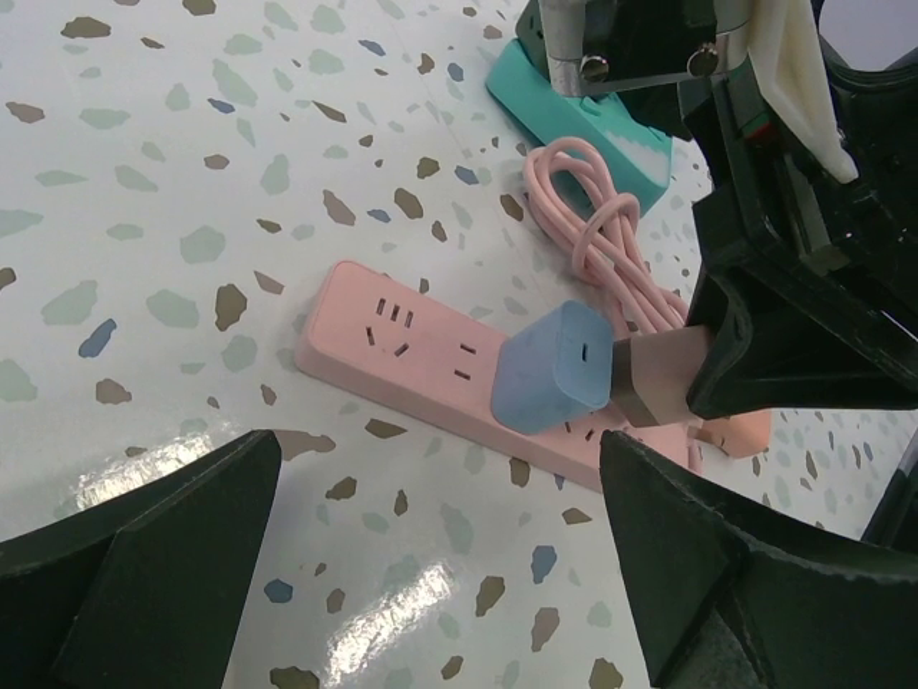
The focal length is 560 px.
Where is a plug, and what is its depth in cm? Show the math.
Location: (657, 376)
Edge pixels: (660, 333), (660, 425)
Size in pixels = 425 - 333 = 92 px
True size ≈ 3.9 cm
Distance = focal length * true size / size in pixels = 560 * 3.9 / 92 = 23.7 cm
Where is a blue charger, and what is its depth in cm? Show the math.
Location: (557, 381)
Edge pixels: (552, 310), (552, 428)
Size in pixels = 428 - 310 = 118 px
True size ≈ 4.7 cm
Distance = focal length * true size / size in pixels = 560 * 4.7 / 118 = 22.3 cm
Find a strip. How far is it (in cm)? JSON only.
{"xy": [402, 338], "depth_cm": 22.3}
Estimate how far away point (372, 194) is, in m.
0.279
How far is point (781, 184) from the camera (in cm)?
12.7
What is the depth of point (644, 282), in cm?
31.6
